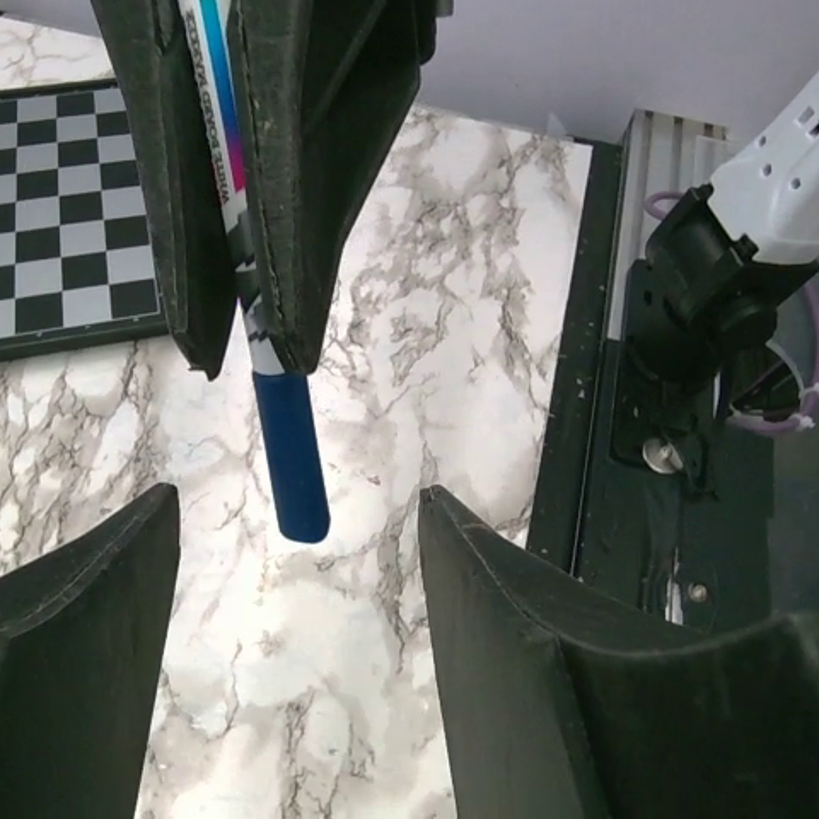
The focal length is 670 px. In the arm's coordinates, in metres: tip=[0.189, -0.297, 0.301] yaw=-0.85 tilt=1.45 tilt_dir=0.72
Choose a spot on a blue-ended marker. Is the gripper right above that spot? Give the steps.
Blue-ended marker: at (284, 405)
Where the gripper would land: (300, 501)
Gap right in the picture ≈ -0.003 m
Gap up in the picture ≈ 0.009 m
Picture right, in the arm's axes = (cos(yaw), sin(yaw)) = (cos(-0.85), sin(-0.85)) = (0.660, -0.751)
Picture up, in the arm's axes = (-sin(yaw), cos(yaw)) = (0.751, 0.660)
Move = gap right × picture right + gap up × picture up = -0.003 × (0.660, -0.751) + 0.009 × (0.751, 0.660) = (0.005, 0.008) m
Goal = tip + move = (0.189, -0.297) + (0.005, 0.008) = (0.194, -0.289) m
Distance to move = √(0.005² + 0.008²) = 0.009 m
Lined up (within 0.02 m)? 0.009 < 0.02, so yes
